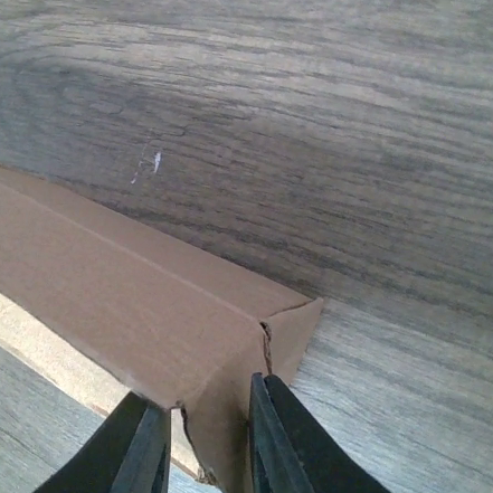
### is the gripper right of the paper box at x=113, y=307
yep

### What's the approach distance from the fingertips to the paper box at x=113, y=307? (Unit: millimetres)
It's 8mm.

